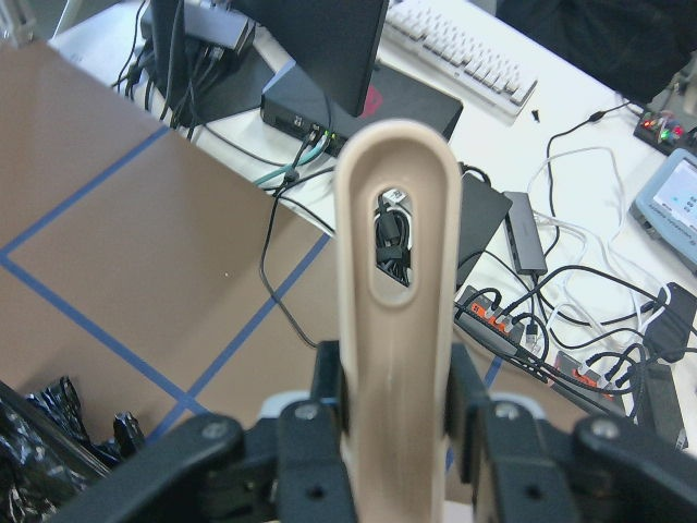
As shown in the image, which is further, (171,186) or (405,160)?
(171,186)

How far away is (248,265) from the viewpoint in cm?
58.9

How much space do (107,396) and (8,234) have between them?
8.63 inches

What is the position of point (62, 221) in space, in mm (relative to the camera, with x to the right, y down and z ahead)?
(-326, -43, 564)

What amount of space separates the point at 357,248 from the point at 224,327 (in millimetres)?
426

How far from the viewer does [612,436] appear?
0.102m

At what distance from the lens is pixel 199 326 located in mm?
536

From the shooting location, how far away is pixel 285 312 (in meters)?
0.566

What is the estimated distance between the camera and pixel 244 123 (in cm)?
73.9

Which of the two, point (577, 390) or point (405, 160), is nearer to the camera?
point (405, 160)

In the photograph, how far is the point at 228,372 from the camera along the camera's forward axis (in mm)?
518

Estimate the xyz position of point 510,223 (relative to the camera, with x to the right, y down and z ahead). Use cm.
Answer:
(22.8, -5.3, 73.0)

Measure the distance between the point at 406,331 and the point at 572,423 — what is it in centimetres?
51.1

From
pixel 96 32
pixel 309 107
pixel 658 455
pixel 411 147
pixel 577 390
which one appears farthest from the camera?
pixel 96 32

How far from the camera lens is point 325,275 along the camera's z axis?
0.609m

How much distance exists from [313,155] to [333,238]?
145 millimetres

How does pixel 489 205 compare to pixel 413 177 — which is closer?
pixel 413 177

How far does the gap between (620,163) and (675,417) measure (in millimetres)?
458

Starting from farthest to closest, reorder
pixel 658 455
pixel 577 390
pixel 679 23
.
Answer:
pixel 679 23 > pixel 577 390 > pixel 658 455

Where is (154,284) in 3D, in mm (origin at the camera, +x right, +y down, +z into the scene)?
(-217, 27, 549)

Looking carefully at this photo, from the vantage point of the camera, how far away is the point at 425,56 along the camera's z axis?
88.6cm

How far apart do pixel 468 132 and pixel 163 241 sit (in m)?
0.524

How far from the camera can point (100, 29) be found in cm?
78.0
